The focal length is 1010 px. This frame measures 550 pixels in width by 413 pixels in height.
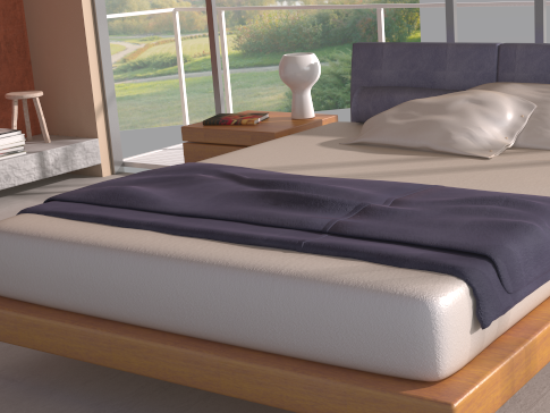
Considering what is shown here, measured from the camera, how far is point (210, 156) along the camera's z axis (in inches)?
210

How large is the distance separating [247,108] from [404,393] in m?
22.2

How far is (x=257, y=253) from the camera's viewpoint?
2982 mm

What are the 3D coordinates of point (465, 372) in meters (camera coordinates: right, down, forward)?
(0.51, 0.44, 2.65)

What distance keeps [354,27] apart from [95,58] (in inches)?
721

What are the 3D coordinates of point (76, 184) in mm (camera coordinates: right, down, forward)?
(-1317, -148, 6933)

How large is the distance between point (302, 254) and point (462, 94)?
69.7 inches

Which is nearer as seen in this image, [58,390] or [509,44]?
[58,390]

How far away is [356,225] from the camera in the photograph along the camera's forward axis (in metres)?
3.06

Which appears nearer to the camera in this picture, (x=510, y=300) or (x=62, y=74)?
(x=510, y=300)

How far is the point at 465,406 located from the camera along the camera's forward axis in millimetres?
2523

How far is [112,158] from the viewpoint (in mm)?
7133

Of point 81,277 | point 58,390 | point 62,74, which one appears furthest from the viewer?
point 62,74

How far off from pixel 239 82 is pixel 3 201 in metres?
18.0

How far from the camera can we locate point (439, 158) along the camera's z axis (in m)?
4.12

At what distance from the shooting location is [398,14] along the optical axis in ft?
81.6

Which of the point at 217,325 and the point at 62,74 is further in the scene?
the point at 62,74

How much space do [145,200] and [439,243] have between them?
47.3 inches

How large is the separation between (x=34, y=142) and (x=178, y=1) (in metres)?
17.2

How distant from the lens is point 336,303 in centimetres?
268

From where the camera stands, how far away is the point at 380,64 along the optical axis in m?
5.13

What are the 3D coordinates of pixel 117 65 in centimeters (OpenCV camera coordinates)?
(-358, -324, 2367)

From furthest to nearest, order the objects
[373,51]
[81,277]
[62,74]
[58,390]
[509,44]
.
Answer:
[62,74] → [373,51] → [509,44] → [58,390] → [81,277]
